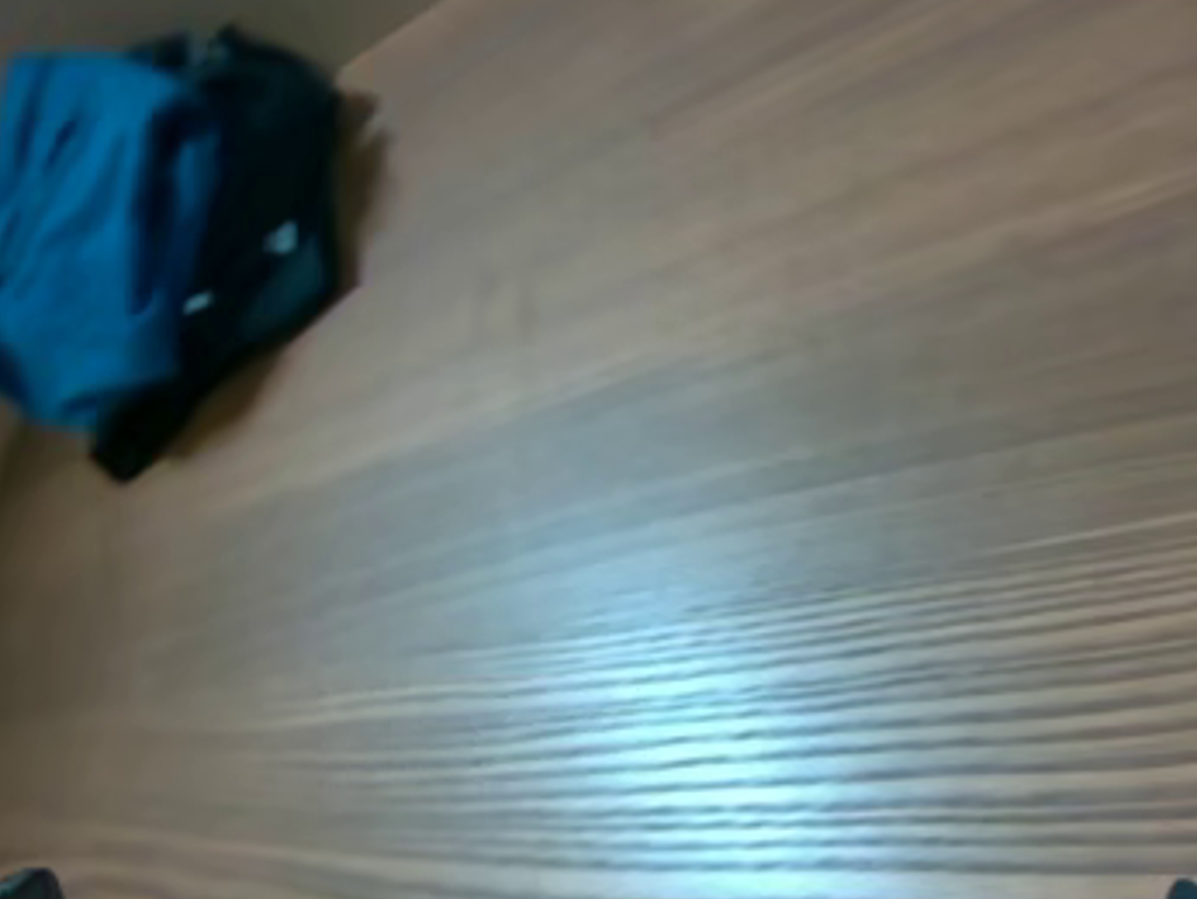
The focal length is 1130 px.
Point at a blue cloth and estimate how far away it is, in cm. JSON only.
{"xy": [70, 285], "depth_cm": 72.0}
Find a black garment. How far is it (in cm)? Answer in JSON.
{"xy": [271, 261], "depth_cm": 73.0}
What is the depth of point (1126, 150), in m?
0.396
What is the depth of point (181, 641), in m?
0.680
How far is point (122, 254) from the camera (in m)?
0.696
